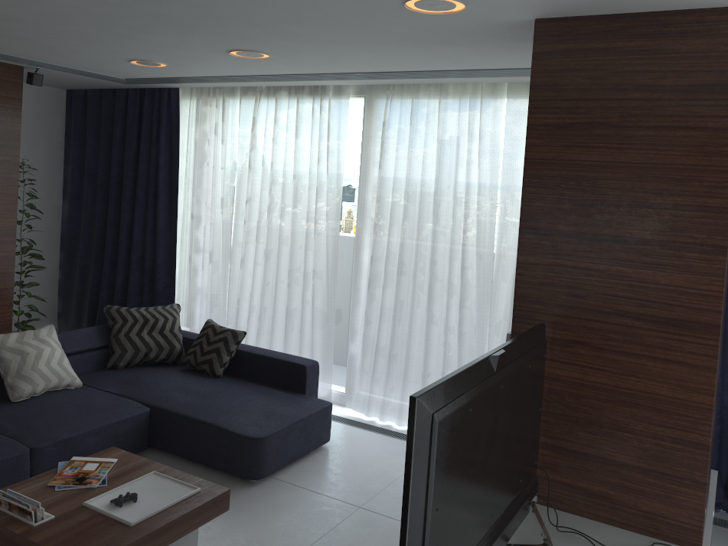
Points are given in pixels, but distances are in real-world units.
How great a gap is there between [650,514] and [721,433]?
171 cm

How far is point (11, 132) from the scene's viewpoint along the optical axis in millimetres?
5238

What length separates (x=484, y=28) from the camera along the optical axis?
301 cm

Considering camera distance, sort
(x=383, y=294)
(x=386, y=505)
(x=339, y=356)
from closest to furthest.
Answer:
(x=386, y=505), (x=383, y=294), (x=339, y=356)

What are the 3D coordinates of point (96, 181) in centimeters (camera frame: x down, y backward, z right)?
(-90, -666, -265)

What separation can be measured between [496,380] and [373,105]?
10.9ft

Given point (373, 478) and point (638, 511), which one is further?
point (373, 478)

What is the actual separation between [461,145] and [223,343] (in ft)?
7.41

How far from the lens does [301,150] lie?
547 centimetres

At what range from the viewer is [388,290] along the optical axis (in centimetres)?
516

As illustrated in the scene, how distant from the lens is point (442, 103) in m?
4.77

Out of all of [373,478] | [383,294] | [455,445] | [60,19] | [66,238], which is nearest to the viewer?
[455,445]

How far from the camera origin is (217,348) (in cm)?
506

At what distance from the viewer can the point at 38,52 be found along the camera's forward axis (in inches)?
177

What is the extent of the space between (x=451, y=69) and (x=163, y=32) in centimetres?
173

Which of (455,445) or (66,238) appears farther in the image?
(66,238)

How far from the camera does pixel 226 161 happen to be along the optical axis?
5.90 meters

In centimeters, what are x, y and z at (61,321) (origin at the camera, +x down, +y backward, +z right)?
(49, -704, -312)

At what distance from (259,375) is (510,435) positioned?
297cm

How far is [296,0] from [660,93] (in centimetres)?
150

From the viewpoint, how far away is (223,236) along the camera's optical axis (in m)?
5.96

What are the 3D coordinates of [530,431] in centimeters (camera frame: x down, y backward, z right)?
(59, -262, 63)

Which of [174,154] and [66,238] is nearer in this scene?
[174,154]
